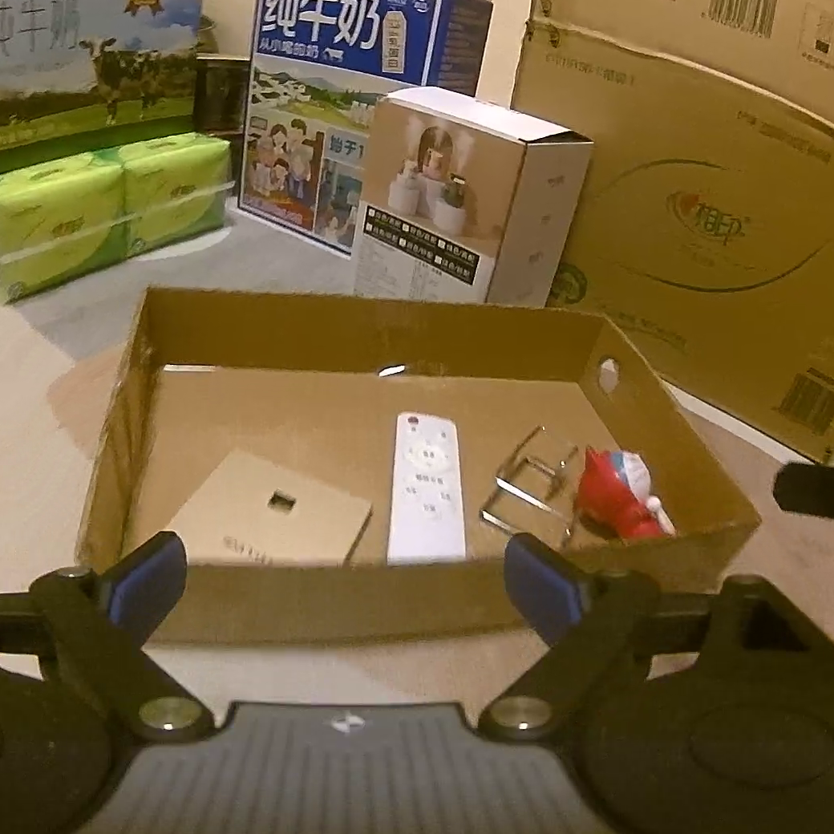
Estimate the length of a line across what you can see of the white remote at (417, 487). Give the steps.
True size: about 3.8 cm
Opposite edges: (393, 487), (460, 487)
Size in the image = 460 - 393 = 67 px
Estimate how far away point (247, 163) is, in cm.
62.5
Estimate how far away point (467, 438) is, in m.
0.389
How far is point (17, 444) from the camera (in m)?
0.322
